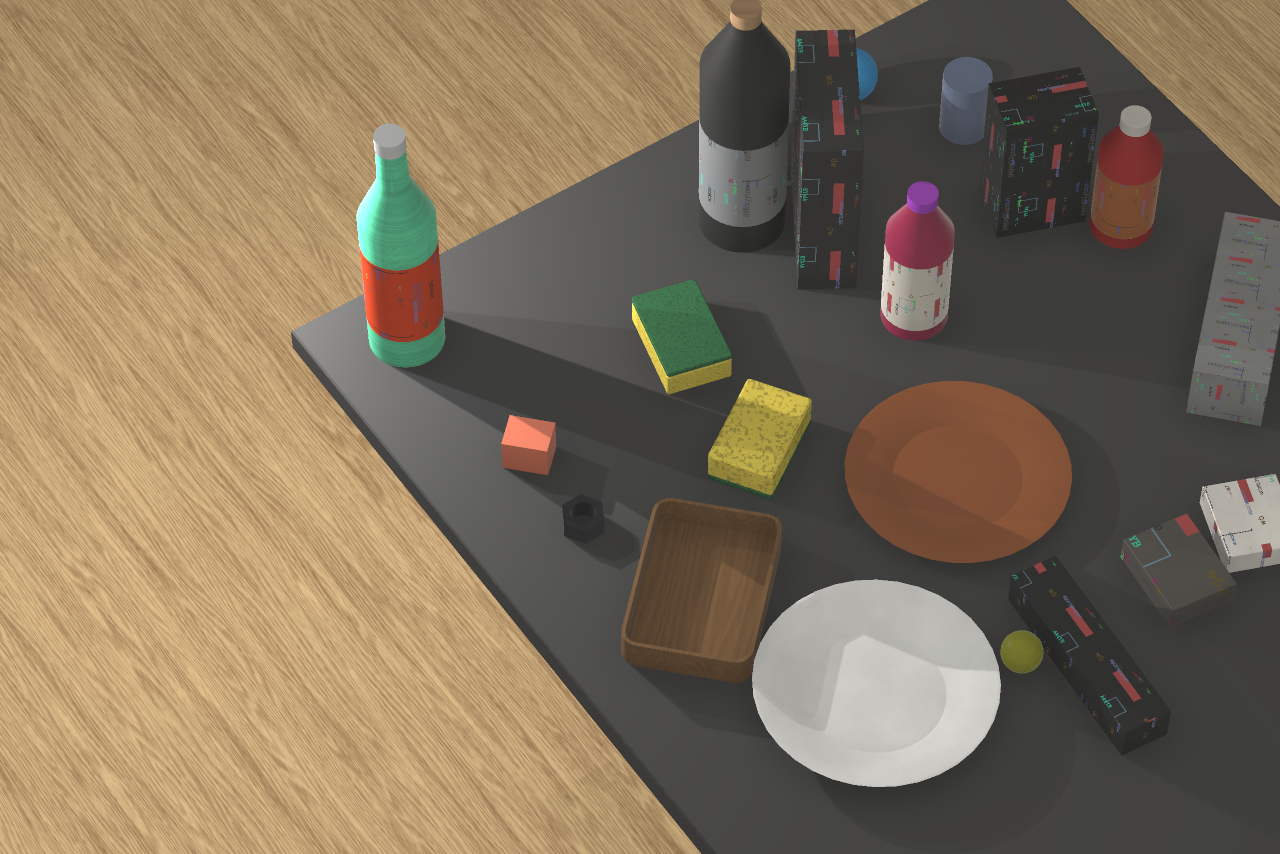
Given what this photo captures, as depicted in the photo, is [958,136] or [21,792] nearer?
[958,136]

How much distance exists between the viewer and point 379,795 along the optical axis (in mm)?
4390

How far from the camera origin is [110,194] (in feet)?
16.175

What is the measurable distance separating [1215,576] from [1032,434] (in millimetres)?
242

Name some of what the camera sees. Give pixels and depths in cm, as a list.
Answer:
- bottle (743,133): 381.4 cm

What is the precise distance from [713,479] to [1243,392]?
1.699 ft

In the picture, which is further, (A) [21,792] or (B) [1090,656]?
(A) [21,792]

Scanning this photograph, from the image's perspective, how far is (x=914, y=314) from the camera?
3.855 meters

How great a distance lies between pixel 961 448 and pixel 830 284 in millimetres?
237

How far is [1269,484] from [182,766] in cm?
134.2

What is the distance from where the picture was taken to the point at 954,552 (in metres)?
3.715

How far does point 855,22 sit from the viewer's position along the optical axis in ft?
16.727

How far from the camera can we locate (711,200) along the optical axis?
154.12 inches

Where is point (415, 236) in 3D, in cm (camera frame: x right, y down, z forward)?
(-21.3, -18.1, 372.5)

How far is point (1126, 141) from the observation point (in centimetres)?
385.6

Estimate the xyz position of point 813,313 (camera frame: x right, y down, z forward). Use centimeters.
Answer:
(17.3, -11.3, 390.9)

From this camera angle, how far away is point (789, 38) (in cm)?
508.2

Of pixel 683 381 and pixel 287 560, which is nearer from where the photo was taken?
pixel 683 381
